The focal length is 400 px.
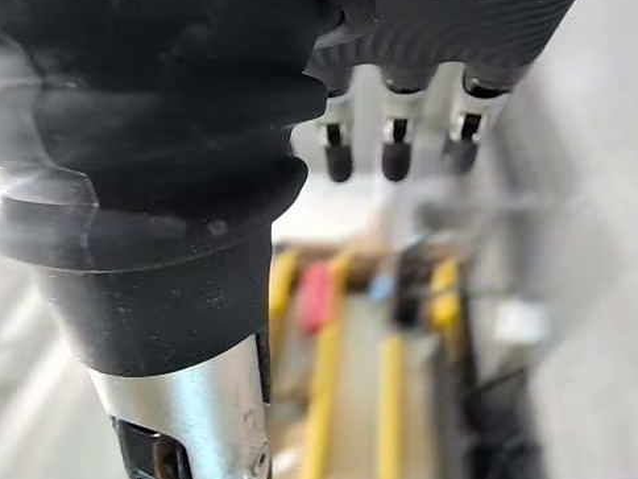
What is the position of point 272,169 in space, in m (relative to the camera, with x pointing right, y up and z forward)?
(-0.008, 0.012, 0.070)

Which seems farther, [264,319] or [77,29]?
[264,319]

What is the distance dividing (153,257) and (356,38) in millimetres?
55

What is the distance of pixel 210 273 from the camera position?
74mm

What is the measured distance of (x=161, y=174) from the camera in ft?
0.196

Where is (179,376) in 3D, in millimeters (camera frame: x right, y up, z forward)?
(-28, -28, 85)

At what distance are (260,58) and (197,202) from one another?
24mm

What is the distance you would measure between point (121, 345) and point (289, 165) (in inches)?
1.81

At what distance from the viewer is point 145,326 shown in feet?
0.248

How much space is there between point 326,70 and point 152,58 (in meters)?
0.058

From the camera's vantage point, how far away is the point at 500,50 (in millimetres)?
85

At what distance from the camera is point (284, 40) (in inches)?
2.25

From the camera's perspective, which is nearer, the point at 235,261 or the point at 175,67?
the point at 175,67

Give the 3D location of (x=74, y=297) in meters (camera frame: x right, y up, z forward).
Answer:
(-0.042, -0.010, 0.071)

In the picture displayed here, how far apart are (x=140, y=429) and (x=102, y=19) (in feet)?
0.269

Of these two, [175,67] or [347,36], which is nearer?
[175,67]

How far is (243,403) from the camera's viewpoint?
0.098 metres

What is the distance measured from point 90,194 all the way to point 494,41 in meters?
0.081

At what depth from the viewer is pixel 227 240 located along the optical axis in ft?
0.221

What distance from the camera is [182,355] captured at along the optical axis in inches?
3.23

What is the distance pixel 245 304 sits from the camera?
84 millimetres
